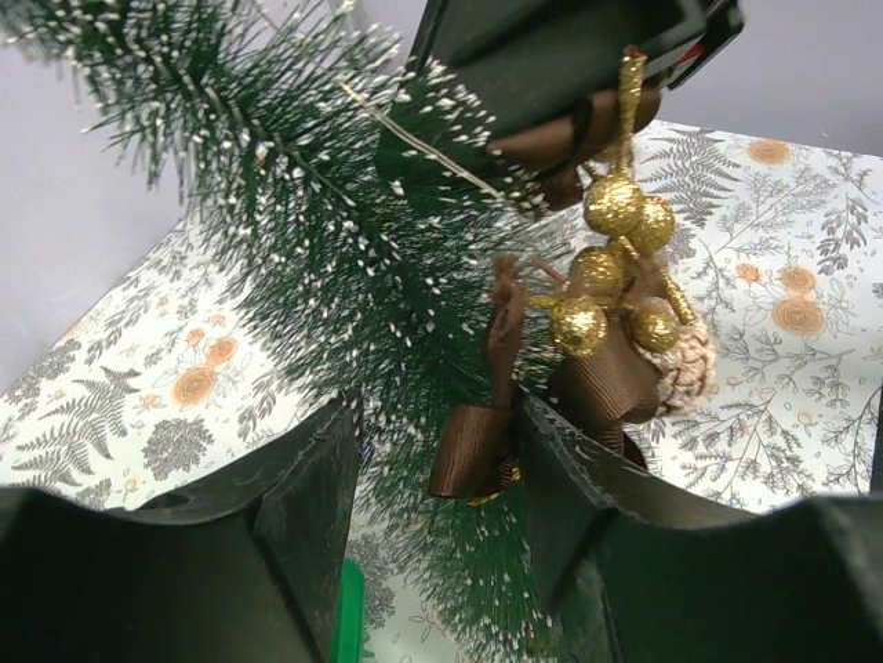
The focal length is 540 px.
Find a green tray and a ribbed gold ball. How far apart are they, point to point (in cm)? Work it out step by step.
Green tray: at (351, 607), depth ≈ 30.8 cm
Ribbed gold ball: at (654, 234), depth ≈ 14.1 cm
Difference in the image plane ≈ 21.3 cm
Depth difference = 30.8 − 14.1 = 16.7 cm
Total distance = √(difference in the image plane² + depth difference²) = √(21.3² + 16.7²) = 27.1 cm
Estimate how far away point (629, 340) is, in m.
0.141
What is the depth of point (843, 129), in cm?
56.1
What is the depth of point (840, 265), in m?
0.468
